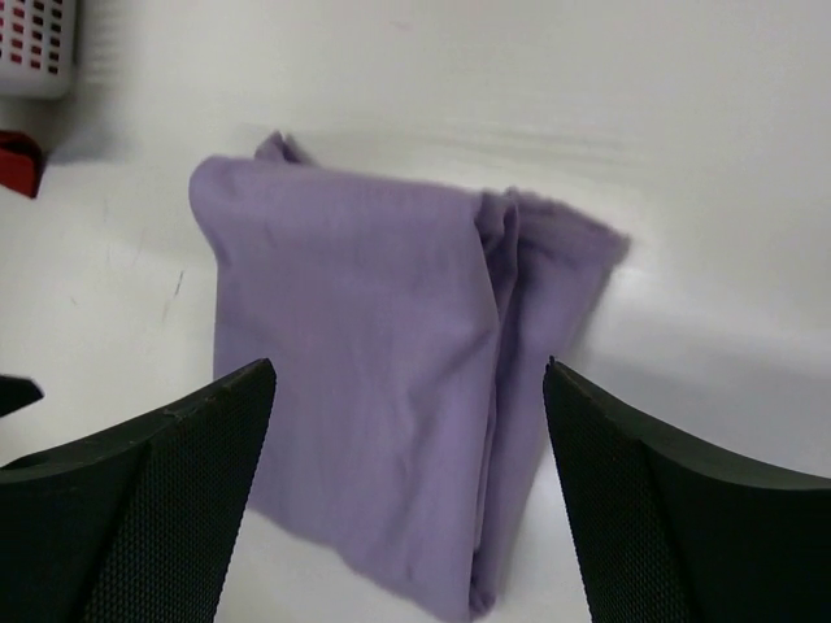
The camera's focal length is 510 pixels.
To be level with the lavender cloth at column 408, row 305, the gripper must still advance 0.074 metres.
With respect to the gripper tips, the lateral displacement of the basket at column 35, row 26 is 0.288 metres left.
